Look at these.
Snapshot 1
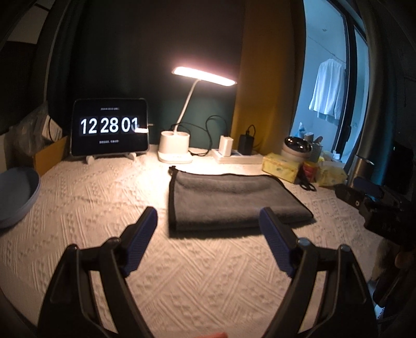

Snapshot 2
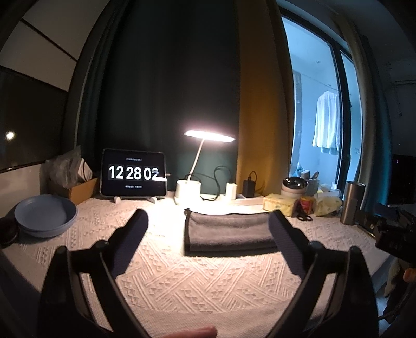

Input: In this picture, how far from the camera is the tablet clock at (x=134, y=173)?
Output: About 545mm.
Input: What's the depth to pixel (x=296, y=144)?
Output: About 2285mm.
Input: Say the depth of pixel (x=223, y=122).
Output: About 635mm.
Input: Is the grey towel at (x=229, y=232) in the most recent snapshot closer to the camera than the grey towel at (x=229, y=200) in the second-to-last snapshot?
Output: No.
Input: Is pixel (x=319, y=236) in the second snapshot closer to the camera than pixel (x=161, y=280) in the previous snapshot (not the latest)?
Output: No.
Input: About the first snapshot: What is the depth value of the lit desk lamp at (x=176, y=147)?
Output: About 485mm.
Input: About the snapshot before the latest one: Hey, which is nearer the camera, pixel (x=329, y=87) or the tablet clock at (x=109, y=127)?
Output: The tablet clock at (x=109, y=127).
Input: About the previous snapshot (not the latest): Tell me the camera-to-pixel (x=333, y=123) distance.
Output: About 1467mm.
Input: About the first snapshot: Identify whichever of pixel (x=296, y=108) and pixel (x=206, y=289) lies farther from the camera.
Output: Pixel (x=296, y=108).
